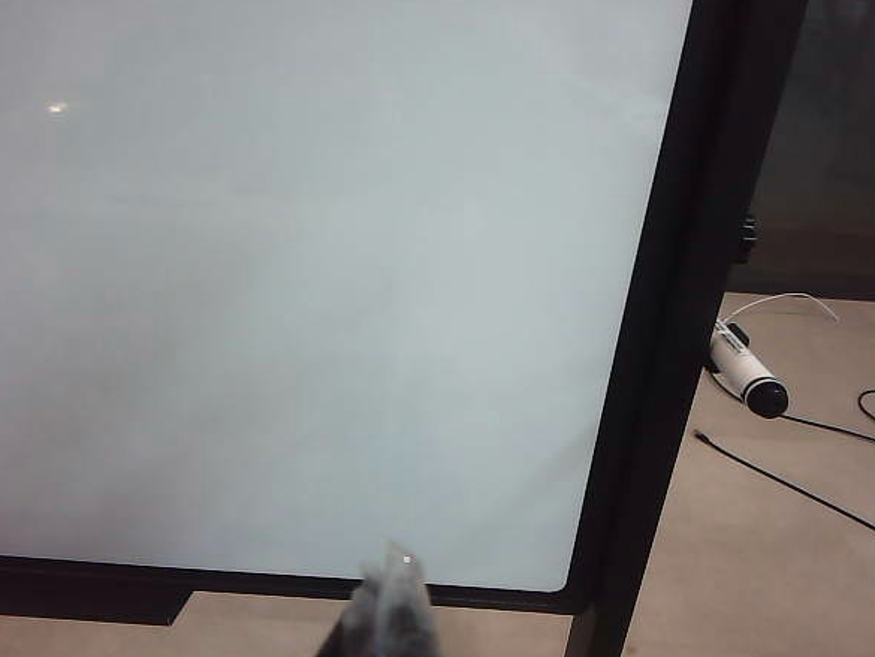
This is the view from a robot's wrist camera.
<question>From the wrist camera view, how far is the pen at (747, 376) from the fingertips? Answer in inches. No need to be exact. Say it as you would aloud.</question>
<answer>nine inches</answer>
